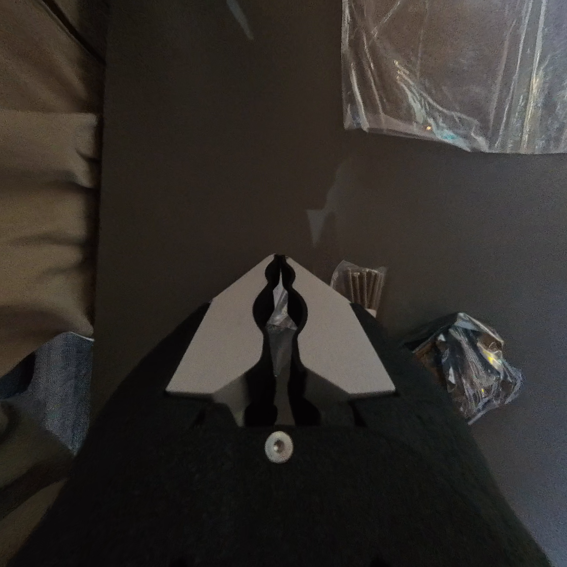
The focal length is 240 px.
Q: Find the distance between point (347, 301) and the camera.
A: roughly 9.7 centimetres
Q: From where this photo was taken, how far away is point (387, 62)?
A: roughly 16.2 centimetres
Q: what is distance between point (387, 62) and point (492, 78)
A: roughly 7.3 centimetres
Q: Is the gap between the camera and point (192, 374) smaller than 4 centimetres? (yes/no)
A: no
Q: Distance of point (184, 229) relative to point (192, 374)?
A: roughly 12.7 centimetres
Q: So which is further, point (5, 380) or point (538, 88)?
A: point (5, 380)
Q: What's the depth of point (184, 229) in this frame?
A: roughly 16.9 centimetres
